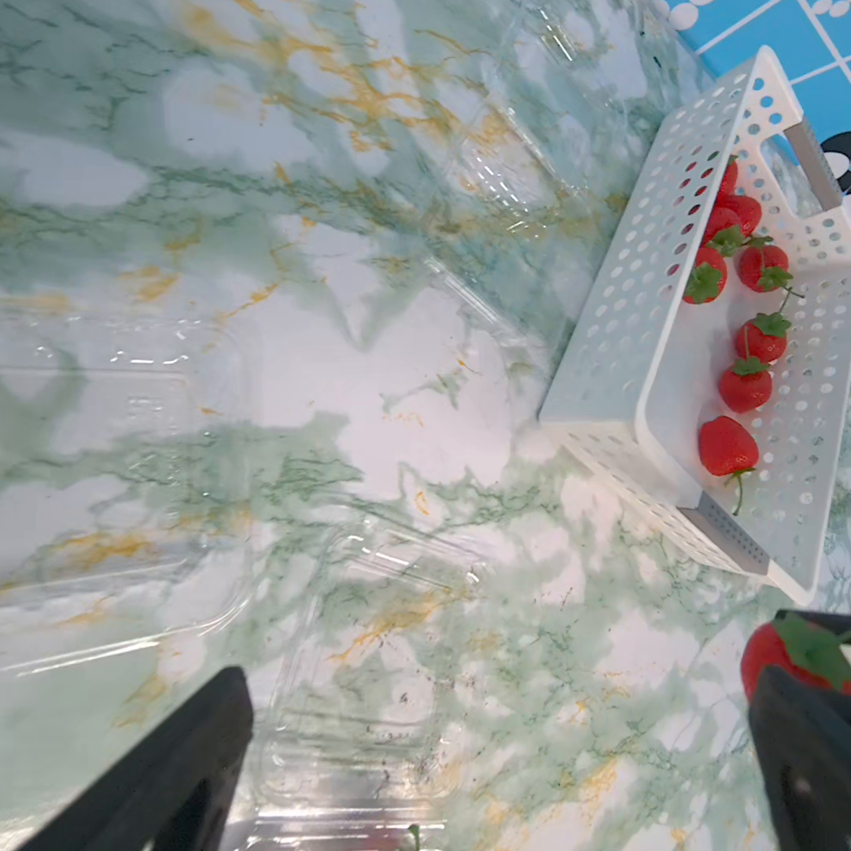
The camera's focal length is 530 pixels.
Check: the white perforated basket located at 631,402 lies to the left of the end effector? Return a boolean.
false
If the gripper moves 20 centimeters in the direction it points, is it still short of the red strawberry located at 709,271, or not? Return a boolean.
true
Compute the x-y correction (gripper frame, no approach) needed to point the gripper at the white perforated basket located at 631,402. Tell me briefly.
Shift 6.8 centimeters right and 2.9 centimeters down.
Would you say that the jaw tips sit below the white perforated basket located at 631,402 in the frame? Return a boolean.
True.
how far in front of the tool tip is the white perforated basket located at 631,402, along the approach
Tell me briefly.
Estimated 16.4 centimeters.
